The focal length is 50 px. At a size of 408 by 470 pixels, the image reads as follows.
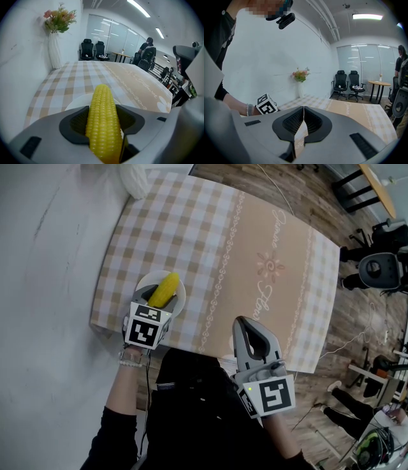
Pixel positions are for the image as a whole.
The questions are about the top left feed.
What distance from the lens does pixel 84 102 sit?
0.125 m

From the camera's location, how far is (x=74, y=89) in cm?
16.1

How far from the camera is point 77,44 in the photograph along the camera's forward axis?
1230mm

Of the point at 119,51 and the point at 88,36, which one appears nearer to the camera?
the point at 88,36

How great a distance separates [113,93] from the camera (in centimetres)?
17.9

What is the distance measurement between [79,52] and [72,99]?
2179 mm

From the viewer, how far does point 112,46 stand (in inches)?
89.34

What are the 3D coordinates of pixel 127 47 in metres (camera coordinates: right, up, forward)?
(1.528, 2.021, 2.472)

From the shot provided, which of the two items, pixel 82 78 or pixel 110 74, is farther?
pixel 110 74

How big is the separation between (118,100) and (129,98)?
0.150 ft

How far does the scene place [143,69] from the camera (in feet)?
3.738

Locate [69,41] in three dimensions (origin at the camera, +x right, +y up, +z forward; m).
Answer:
(-0.457, 0.571, 0.528)

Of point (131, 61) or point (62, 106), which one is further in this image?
point (131, 61)

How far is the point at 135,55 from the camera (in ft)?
5.208

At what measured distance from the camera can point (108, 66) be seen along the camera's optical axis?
1.302ft

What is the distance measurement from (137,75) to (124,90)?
0.247 m

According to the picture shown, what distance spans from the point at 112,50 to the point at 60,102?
9.571ft
